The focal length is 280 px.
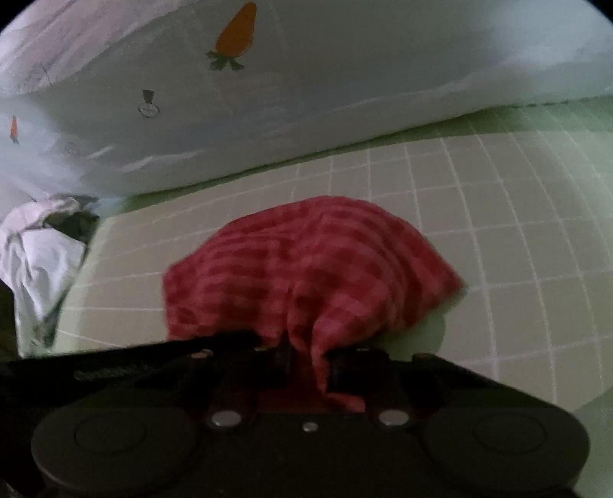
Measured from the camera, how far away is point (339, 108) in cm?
22.4

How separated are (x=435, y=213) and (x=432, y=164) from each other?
0.180 feet

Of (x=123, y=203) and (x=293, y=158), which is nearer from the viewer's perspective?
(x=293, y=158)

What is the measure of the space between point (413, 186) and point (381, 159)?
47 millimetres

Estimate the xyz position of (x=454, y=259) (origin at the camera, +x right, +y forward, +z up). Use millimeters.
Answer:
(92, 161, 0)

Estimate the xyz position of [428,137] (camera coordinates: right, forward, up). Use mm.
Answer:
(113, 230, 115)

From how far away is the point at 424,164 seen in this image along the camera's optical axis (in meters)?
0.214

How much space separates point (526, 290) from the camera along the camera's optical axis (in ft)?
0.426

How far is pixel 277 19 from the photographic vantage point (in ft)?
0.500

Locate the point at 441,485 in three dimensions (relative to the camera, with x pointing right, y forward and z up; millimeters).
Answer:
(23, 32, -38)

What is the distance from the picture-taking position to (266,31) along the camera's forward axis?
162 millimetres

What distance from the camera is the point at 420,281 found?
0.133 meters

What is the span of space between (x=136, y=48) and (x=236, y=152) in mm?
162

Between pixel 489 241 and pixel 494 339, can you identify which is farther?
pixel 489 241

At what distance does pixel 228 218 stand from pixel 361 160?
0.143 meters

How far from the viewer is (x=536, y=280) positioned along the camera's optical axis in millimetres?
129

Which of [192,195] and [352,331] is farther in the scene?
[192,195]

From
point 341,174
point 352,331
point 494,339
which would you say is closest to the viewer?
point 352,331

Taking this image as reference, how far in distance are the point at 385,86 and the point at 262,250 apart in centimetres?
17.1

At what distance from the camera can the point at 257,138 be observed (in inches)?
10.41

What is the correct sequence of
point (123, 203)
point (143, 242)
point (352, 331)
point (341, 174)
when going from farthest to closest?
point (123, 203)
point (143, 242)
point (341, 174)
point (352, 331)

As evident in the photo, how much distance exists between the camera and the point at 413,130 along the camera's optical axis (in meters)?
0.242

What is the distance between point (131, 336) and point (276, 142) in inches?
9.51
